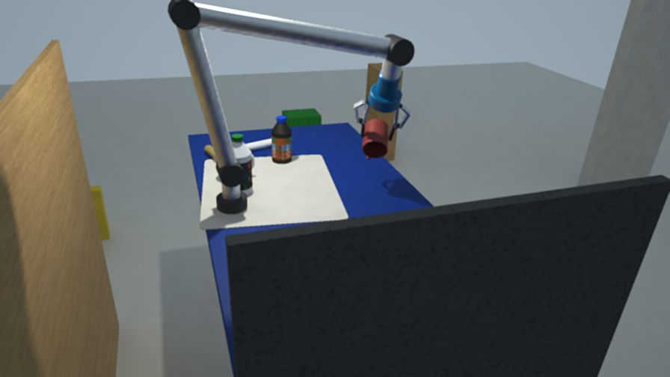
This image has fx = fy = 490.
The mug seen at 375,134 appears at a camera distance of 4.4 ft.
Comparing the bottle seen at 281,141 and pixel 294,299, the more distant object is the bottle seen at 281,141.
Pixel 336,128 and the mug seen at 375,134 sit about 1.8 ft from each other.
From the viewpoint of this photo, pixel 321,27 is 3.5 ft away.
From the lens, pixel 336,128 is about 6.1 ft away.
